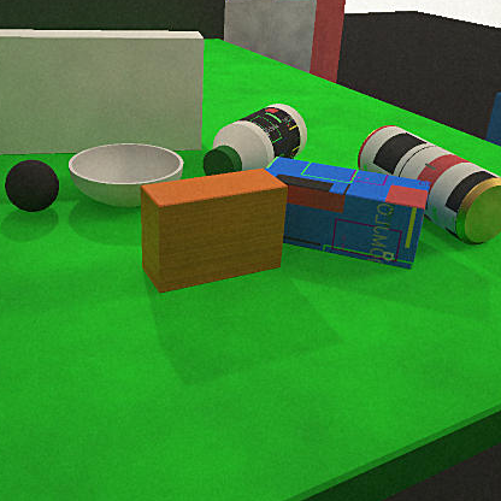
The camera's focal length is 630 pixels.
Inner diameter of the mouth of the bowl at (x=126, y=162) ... 8.5 centimeters
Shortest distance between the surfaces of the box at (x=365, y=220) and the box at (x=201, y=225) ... 1.2 centimeters
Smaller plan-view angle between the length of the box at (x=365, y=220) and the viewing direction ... 73°
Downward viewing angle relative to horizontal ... 29°
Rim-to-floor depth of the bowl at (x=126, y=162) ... 2.5 centimeters
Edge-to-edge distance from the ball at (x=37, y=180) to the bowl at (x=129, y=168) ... 1.0 centimeters
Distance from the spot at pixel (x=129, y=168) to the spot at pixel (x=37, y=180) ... 9.7 centimeters
